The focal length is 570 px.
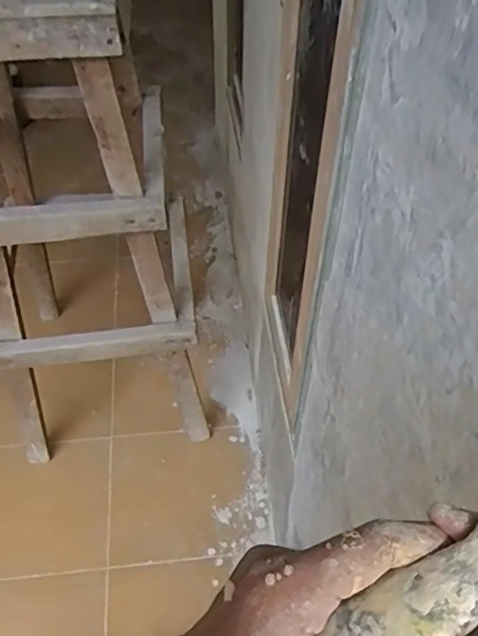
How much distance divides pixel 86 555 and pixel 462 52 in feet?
4.453

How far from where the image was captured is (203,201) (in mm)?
2297

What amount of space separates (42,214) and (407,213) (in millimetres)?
766

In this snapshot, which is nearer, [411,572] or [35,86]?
[411,572]

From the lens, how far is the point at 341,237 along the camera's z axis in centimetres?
68.3

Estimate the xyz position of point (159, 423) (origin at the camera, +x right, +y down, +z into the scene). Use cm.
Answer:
(-24.4, 33.3, 173.5)

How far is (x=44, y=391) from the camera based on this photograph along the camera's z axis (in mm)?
1383

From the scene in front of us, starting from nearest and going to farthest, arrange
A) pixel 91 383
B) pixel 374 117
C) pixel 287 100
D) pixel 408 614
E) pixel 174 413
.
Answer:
pixel 408 614 < pixel 374 117 < pixel 287 100 < pixel 91 383 < pixel 174 413

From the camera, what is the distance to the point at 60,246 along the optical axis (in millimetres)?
1880

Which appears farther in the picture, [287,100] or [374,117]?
[287,100]

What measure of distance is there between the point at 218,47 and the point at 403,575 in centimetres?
241.4

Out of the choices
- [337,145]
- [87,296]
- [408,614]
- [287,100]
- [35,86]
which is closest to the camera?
[408,614]

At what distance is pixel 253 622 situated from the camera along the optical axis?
0.169m

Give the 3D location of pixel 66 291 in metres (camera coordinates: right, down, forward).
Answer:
(-0.619, -0.088, 2.073)

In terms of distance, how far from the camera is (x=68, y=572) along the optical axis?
1.350 meters

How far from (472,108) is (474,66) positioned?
2.4 cm

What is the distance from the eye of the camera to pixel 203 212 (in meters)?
2.260

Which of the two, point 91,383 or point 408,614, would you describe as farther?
point 91,383

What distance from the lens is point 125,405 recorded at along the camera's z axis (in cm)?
171.8

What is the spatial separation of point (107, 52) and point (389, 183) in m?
0.599

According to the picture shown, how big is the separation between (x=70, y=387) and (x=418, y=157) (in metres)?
1.156

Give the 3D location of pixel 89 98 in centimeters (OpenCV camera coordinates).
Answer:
(-24.9, -36.1, 100.1)

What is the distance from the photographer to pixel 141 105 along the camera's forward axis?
134.1 centimetres
